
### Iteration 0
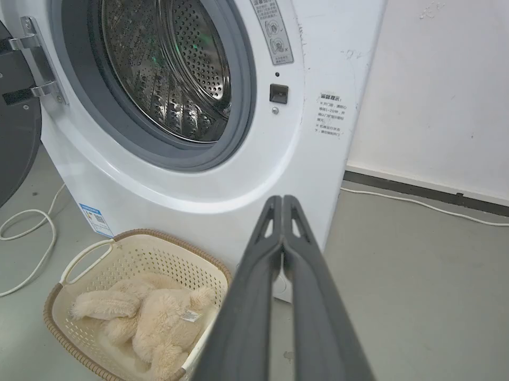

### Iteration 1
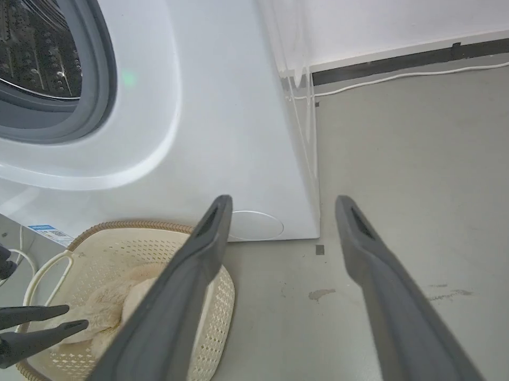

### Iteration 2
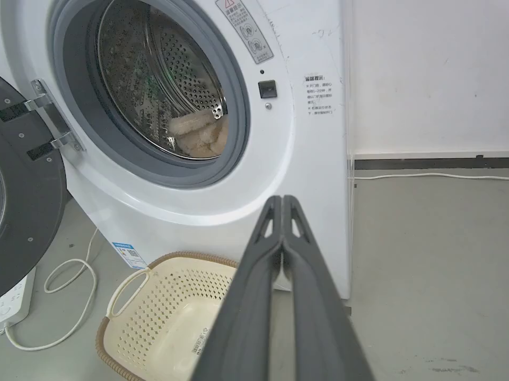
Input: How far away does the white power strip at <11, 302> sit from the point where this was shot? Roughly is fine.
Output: 760 millimetres.
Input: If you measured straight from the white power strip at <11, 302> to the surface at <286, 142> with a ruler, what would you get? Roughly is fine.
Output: Straight line: 918 millimetres.
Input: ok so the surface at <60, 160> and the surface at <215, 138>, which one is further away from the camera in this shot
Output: Probably the surface at <215, 138>.
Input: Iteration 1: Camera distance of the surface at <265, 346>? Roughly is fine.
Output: Estimated at 418 millimetres.
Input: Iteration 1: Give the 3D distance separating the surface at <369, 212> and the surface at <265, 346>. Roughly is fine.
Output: Roughly 306 millimetres in a straight line.
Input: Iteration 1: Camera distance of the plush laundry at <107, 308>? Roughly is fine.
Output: Roughly 390 millimetres from the viewpoint.
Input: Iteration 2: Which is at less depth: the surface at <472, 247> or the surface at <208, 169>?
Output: That would be the surface at <208, 169>.
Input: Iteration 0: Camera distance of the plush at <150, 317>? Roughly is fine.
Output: It's roughly 459 millimetres from the lens.
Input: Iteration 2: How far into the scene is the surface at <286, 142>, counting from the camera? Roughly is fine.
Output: Depth: 369 millimetres.
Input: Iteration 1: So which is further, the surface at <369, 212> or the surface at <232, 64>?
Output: The surface at <369, 212>, I'd say.
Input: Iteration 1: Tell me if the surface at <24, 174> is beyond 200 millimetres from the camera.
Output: yep
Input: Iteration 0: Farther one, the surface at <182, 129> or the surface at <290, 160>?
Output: I'd go with the surface at <182, 129>.
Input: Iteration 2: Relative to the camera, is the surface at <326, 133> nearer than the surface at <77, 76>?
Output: yep
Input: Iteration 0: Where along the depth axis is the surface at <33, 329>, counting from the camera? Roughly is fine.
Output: It's about 575 millimetres away.
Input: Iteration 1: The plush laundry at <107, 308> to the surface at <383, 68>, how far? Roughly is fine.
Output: That's roughly 841 millimetres.
